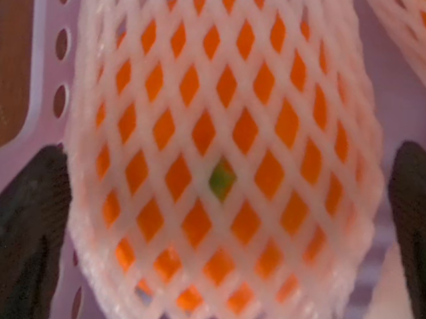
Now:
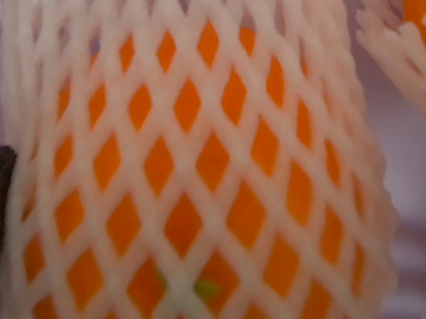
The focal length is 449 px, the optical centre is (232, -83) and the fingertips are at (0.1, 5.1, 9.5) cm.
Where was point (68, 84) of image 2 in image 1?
[151, 29]
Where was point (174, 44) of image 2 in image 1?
out of view
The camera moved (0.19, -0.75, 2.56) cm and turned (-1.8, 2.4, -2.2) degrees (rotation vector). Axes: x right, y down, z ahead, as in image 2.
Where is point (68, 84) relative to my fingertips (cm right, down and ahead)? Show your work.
Same point in image 1: (151, 29)
Lens distortion: small
Corrected for the turn = (151, 29) rotated by (1.8, -2.4, 2.2) degrees = (128, 11)
Parallax in y = 11 - 84 = -73 px
Pixels from centre = 11 - (-83) = 94 px
Depth = (focal length * move down - pixels from centre * move ahead) / parallax = (449 * (-0.75) - 94 * 2.56) / (-73) = (-336.75 - 240.64) / (-73) = -577.39 / (-73) = 7.9 cm
Right of the camera = (x - centre x) * depth / focal length = (68 - 232) * 7.9 / 449 = -2.9 cm
Down from the camera = (y - centre y) * depth / focal length = (84 - (-83)) * 7.9 / 449 = 2.9 cm
Offset = (right, down, depth) - fingertips = (-2.9, 2.9, 7.9) - (0.1, 5.1, 9.5) = (-3.0, -2.2, -1.6) cm
Is that point where the fingertips would close? no
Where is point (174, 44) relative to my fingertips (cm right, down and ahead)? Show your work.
Same point in image 1: out of view, so can't triangulate
Depth ~ 7.6 cm
Right of the camera ~ -1.0 cm
Down from the camera ~ 2.0 cm
Offset = (right, down, depth) - fingertips = (-1.0, 2.0, 7.6) - (0.1, 5.1, 9.5) = (-1.1, -3.1, -1.9) cm
Is that point where the fingertips would close? no
